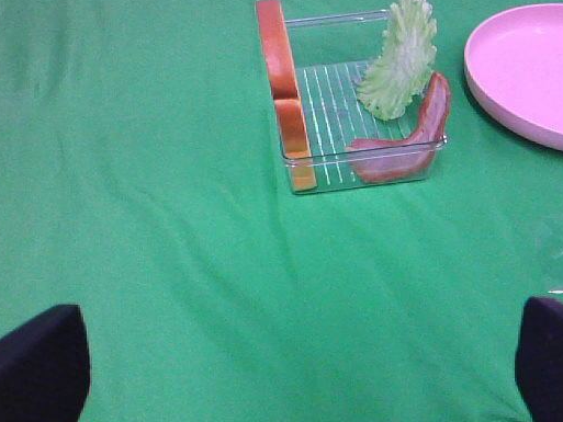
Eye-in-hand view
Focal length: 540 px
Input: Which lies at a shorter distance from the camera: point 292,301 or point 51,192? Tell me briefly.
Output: Measured from the camera, the closer of point 292,301 and point 51,192 is point 292,301.
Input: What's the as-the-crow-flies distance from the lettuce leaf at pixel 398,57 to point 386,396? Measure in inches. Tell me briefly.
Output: The estimated distance from point 386,396 to the lettuce leaf at pixel 398,57 is 11.5 inches.
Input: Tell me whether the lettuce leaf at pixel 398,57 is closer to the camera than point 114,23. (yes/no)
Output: Yes.
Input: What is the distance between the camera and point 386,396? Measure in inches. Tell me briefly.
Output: The distance between the lens and point 386,396 is 13.9 inches.
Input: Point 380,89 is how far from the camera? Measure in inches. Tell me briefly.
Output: The estimated depth of point 380,89 from the camera is 20.1 inches.
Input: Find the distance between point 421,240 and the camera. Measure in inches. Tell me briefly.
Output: The estimated depth of point 421,240 from the camera is 16.7 inches.
